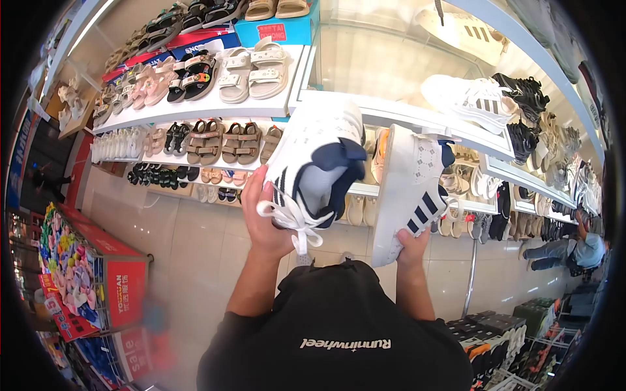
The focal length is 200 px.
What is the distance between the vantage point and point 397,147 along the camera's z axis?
9.43 inches

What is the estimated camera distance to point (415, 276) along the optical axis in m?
0.34

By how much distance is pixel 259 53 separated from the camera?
0.33 meters

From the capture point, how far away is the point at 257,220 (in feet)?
0.93

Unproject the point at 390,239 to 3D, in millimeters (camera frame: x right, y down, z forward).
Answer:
(132, 75, 319)

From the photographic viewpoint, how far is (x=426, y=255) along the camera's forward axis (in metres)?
1.54

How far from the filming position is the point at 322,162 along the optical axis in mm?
176

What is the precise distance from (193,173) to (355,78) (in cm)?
118.2

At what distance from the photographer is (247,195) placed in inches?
11.44

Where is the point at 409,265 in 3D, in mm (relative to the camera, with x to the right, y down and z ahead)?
(186, 134, 338)

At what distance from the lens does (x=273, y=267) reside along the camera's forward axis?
1.156ft

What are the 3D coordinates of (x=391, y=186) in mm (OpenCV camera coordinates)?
(110, -13, 267)

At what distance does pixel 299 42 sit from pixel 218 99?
0.26 meters

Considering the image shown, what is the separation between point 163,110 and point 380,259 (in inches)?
25.69

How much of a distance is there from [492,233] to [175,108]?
85.49 inches

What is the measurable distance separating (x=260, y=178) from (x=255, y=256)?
139mm

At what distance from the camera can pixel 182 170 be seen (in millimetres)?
1173

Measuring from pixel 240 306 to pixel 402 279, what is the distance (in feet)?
1.14
